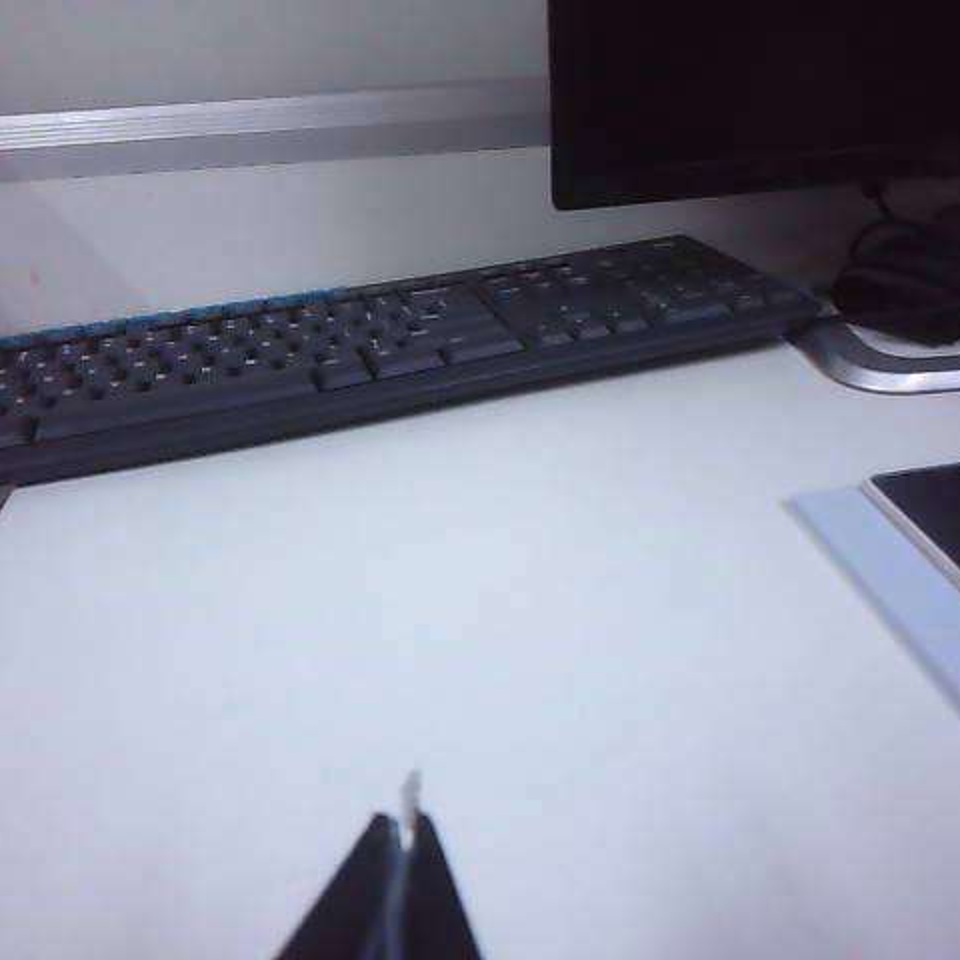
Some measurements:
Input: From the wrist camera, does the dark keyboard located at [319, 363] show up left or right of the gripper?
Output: left
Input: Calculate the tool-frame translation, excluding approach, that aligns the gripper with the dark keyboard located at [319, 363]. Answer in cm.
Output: 7.0 to the left, then 6.5 down
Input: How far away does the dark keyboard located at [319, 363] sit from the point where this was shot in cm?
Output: 39.1
